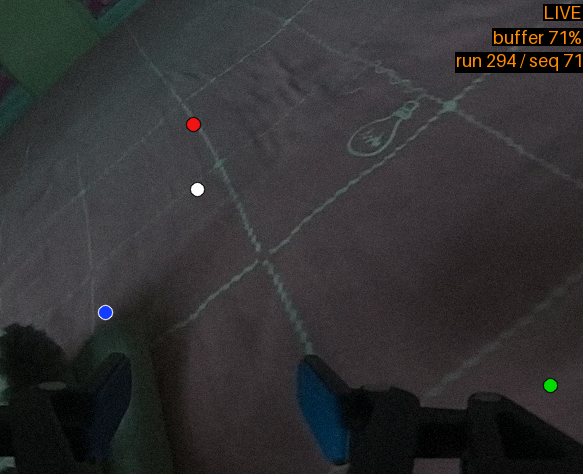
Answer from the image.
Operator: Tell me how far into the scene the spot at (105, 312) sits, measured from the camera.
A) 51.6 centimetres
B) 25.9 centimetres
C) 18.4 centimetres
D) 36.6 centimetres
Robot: D
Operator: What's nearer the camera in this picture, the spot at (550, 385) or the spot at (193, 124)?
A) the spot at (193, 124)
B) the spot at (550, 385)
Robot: B
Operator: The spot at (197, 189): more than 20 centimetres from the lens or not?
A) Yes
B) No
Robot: A
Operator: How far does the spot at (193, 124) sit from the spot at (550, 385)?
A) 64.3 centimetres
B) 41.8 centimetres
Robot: B
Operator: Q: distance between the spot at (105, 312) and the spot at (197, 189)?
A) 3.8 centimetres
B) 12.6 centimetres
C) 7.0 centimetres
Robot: B
